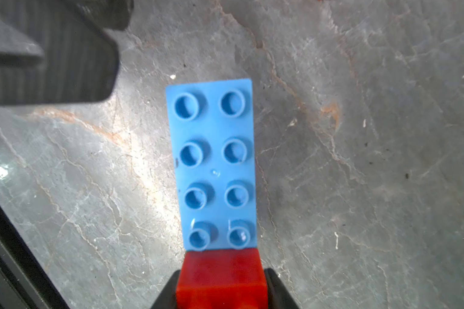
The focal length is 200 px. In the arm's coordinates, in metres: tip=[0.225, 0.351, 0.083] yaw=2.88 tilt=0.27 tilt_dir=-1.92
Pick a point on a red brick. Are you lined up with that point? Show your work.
Red brick: at (220, 278)
Going straight down, the gripper lands at: (224, 279)
Gap right in the image: about -0.001 m
Gap up in the image: about 0.016 m
Image right, in the arm's axes = (cos(yaw), sin(yaw)) = (cos(2.88), sin(2.88)) = (-0.966, 0.259)
Image up, in the arm's axes = (-sin(yaw), cos(yaw)) = (-0.259, -0.966)
Move = gap right * image right + gap up * image up = -0.001 * (-0.966, 0.259) + 0.016 * (-0.259, -0.966) = (-0.003, -0.016) m
Target = tip + move = (0.225, 0.351) + (-0.003, -0.016) = (0.222, 0.335) m
Length of the move = sqrt((-0.003)^2 + (-0.016)^2) = 0.016 m
Lined up (within 0.02 m)? 0.016 < 0.02, so yes
